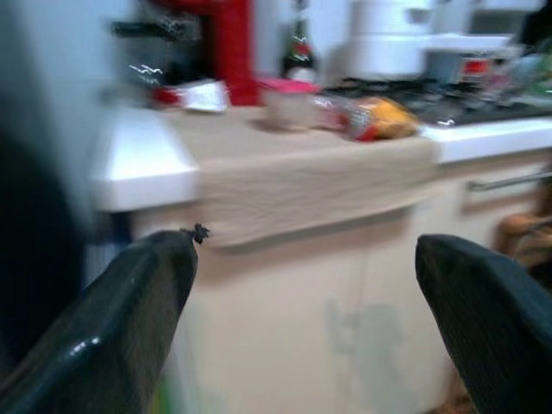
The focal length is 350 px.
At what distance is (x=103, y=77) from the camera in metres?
0.852

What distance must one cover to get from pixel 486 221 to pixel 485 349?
0.658 metres

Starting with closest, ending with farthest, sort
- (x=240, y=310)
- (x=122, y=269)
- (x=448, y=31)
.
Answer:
(x=122, y=269) → (x=240, y=310) → (x=448, y=31)

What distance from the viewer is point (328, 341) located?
609mm

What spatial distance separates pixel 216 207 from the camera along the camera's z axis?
390mm

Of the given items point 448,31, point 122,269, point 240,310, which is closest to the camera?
point 122,269

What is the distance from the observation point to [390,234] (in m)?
0.552

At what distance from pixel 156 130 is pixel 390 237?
1.301ft

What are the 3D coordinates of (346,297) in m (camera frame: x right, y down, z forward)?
(0.109, 0.150, 0.577)

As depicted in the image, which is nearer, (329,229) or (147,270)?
(147,270)

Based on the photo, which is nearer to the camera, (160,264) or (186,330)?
(160,264)

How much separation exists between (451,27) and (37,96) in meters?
1.033

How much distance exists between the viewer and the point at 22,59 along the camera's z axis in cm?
80.9

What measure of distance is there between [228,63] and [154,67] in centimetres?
15.6

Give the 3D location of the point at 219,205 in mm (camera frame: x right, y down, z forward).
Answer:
(-67, -1, 390)

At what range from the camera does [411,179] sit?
19.07 inches

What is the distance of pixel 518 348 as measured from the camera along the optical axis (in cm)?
6.1

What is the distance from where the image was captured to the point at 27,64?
2.675 feet

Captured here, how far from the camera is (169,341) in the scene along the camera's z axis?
3.42 inches

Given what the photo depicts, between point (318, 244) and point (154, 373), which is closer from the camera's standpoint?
point (154, 373)

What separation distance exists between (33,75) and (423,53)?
0.916 m

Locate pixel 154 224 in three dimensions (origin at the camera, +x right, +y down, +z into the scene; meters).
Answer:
(-0.141, 0.020, 0.397)
